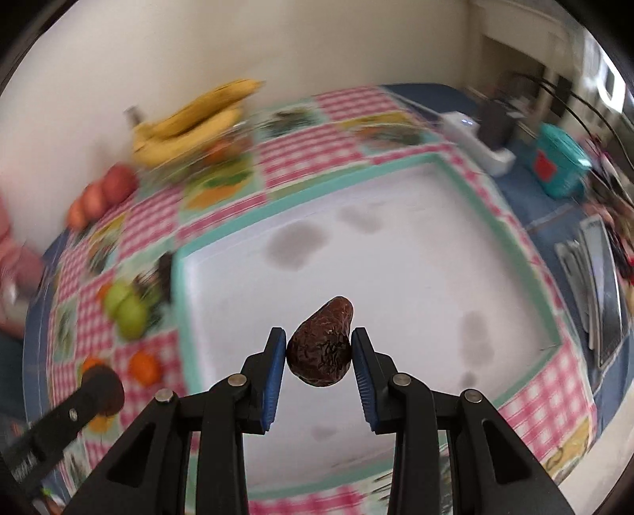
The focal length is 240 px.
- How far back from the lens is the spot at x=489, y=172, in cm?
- 23.7 cm from the camera.
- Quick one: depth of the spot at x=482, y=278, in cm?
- Maybe 18.1 cm.
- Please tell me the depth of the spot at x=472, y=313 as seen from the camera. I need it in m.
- I'd estimate 0.171 m.
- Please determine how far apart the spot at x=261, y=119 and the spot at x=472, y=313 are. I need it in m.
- Somewhere around 0.426 m.
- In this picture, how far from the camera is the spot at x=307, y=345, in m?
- 0.108 m, roughly.
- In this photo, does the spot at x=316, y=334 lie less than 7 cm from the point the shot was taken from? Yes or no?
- No
